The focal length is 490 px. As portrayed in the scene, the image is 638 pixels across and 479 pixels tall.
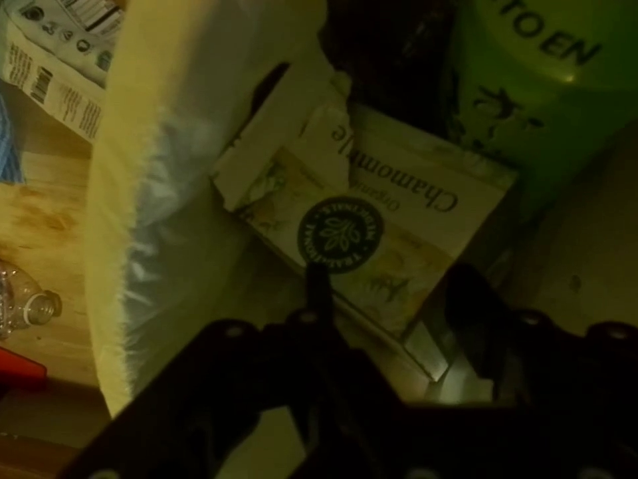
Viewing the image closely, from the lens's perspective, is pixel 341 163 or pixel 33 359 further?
pixel 33 359

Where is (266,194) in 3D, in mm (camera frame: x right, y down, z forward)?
(-19, -16, 171)

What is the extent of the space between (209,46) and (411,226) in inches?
3.49

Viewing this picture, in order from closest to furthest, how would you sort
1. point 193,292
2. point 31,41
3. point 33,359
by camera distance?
1. point 193,292
2. point 31,41
3. point 33,359

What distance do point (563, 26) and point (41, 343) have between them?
0.54 meters

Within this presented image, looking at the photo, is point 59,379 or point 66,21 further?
point 59,379

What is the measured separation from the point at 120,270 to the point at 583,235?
0.535ft

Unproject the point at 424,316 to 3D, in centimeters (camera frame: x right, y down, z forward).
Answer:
(3.3, 2.4, 15.4)

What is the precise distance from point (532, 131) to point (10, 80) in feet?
0.94

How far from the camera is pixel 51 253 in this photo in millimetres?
421

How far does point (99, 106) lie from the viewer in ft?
0.90

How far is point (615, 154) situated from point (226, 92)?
151 mm

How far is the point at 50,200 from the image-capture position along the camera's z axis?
1.272 ft

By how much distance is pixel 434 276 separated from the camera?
152mm

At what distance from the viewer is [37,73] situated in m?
0.27

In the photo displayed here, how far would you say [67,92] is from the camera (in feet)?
0.90

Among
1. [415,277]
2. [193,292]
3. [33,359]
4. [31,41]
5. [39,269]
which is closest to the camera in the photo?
[415,277]

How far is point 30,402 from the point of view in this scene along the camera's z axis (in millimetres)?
540

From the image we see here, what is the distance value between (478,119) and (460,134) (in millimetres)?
14

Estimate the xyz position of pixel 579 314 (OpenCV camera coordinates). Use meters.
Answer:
(0.093, 0.027, 0.179)

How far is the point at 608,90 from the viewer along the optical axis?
4.35 inches

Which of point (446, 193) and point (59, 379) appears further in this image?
point (59, 379)

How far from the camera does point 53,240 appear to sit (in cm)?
41.2
